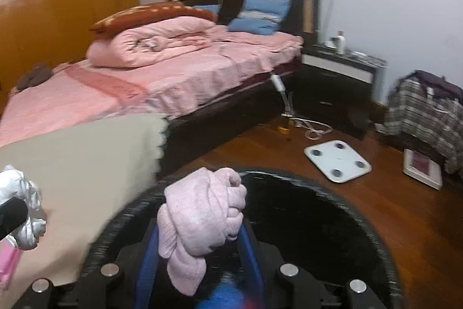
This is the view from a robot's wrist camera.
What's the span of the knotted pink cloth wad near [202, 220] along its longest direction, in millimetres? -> around 56 millimetres
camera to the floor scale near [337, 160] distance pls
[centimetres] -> Its depth is about 105.4 centimetres.
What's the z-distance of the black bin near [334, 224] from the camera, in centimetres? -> It's about 25.6 centimetres away.
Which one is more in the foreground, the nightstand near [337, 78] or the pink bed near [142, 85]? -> The pink bed is the nearer one.
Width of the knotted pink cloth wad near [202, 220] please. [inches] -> Close to 1.3 inches.
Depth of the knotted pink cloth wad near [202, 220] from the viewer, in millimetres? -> 99 millimetres.
